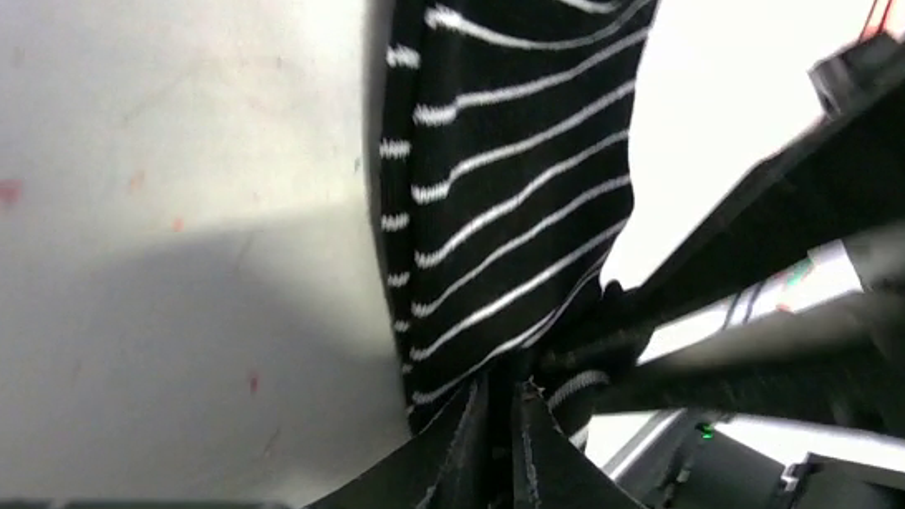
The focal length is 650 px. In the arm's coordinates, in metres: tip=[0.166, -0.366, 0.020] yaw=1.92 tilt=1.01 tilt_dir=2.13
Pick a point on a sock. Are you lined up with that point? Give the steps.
Sock: pixel (504, 204)
Where the gripper would land, going straight down: (500, 393)
Gap right in the picture: about 0.007 m
Gap up in the picture: about 0.045 m
Picture right, in the arm's axes = (cos(yaw), sin(yaw)) = (cos(1.92), sin(1.92)) = (-0.342, 0.940)
Picture up, in the arm's axes = (-sin(yaw), cos(yaw)) = (-0.940, -0.342)
Move = gap right * picture right + gap up * picture up = 0.007 * (-0.342, 0.940) + 0.045 * (-0.940, -0.342) = (-0.045, -0.009) m
Goal = tip + move = (0.166, -0.366) + (-0.045, -0.009) = (0.121, -0.375) m
Distance to move = sqrt((-0.045)^2 + (-0.009)^2) = 0.046 m
Lined up (within 0.02 m)? 0.046 >= 0.02, so no
